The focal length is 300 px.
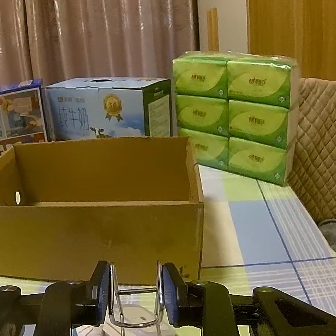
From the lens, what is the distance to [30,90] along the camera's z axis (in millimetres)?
573

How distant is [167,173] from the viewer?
0.551m

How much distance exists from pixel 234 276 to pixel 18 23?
1.582 m

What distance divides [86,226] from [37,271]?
12.2 centimetres

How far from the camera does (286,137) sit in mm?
575

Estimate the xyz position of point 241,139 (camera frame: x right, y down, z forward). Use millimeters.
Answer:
(159, -63, 637)

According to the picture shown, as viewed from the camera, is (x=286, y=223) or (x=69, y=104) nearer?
(x=286, y=223)

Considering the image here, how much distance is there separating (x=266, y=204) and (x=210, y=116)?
0.747ft

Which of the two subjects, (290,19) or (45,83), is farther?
(45,83)

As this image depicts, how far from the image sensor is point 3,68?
4.671 feet

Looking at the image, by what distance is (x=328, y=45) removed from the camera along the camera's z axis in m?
0.657

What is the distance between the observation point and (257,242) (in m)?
0.467

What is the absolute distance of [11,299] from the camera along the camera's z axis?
0.071 m

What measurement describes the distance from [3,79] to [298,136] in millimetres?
1486

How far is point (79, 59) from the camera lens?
4.740 feet

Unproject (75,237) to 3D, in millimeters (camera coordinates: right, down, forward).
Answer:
(-112, 84, 348)

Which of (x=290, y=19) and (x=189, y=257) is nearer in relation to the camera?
(x=189, y=257)
